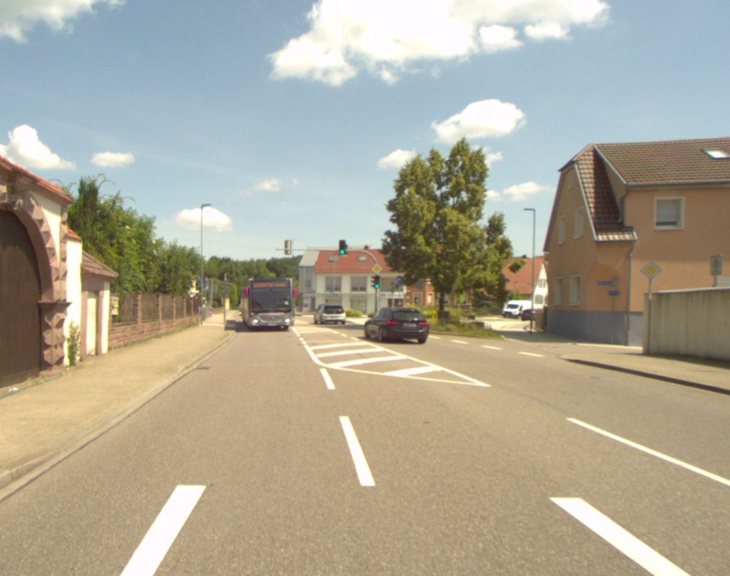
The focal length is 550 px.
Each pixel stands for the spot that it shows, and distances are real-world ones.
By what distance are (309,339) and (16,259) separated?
15287 millimetres

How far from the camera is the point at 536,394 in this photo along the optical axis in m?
11.1

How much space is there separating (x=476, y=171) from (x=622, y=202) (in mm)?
8110

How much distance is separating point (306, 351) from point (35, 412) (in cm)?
1116

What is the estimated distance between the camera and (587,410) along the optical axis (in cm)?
977

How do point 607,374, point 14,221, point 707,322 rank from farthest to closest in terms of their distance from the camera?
point 707,322
point 607,374
point 14,221

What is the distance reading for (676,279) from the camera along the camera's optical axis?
27.5 m

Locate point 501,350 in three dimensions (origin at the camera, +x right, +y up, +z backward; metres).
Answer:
(4.58, -2.32, -21.66)

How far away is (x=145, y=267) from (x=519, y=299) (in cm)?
6685

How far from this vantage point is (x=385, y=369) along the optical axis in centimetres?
1379

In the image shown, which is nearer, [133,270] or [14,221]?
[14,221]

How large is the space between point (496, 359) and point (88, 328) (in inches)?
465

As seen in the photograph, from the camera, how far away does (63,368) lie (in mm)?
11474

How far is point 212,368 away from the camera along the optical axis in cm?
1367

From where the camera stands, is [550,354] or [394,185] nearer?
[550,354]

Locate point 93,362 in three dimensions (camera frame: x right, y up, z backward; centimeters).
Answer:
(-720, -195, -1331)

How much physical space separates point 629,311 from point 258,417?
76.6 ft

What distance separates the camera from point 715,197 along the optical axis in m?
27.6

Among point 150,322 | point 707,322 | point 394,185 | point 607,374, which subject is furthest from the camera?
point 394,185

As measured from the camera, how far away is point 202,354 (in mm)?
16377

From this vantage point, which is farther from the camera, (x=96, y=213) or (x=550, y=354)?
(x=550, y=354)

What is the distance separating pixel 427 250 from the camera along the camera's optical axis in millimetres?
32616

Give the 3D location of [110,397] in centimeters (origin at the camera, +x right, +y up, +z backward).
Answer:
(-469, -201, -928)
